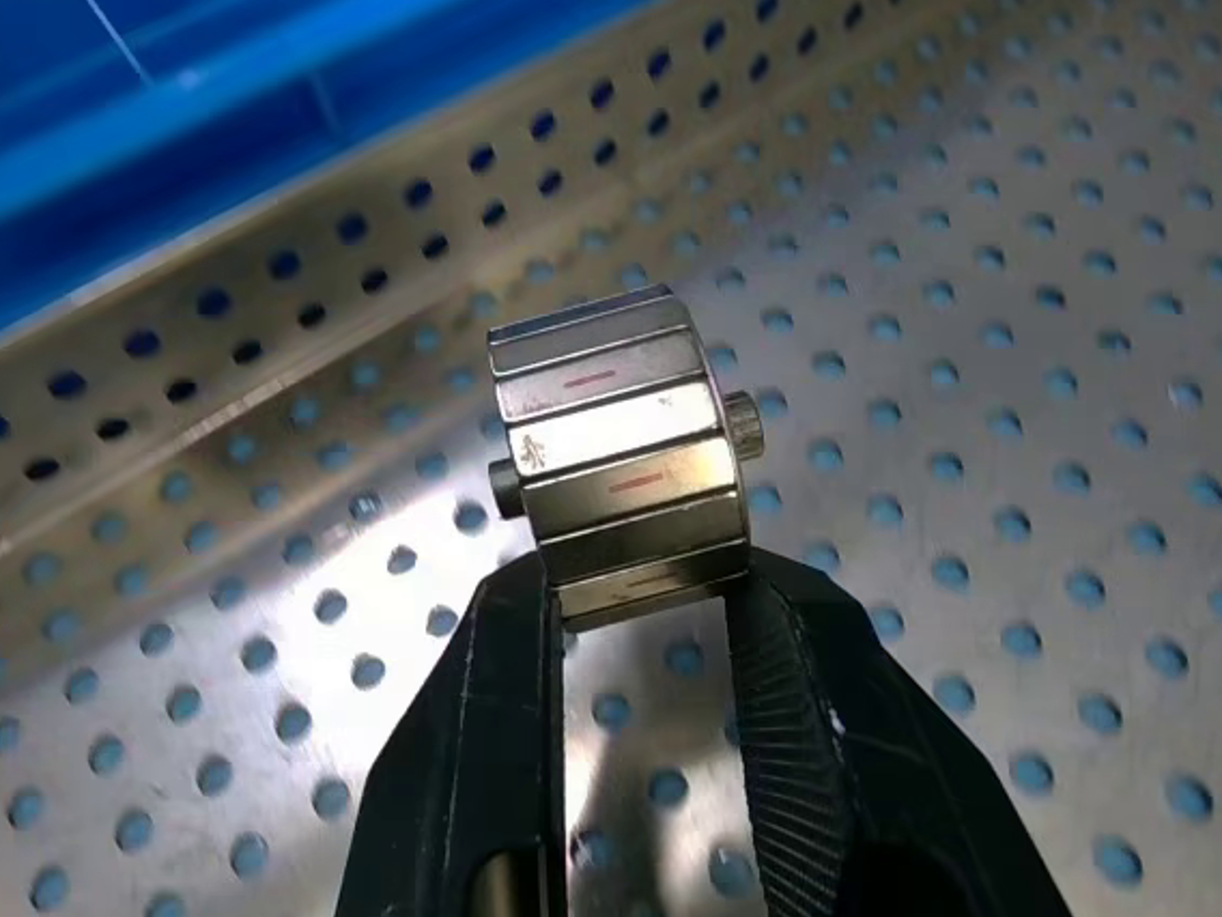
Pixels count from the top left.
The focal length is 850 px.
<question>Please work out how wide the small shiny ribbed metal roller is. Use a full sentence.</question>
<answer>The span of the small shiny ribbed metal roller from edge to edge is 0.031 metres.</answer>
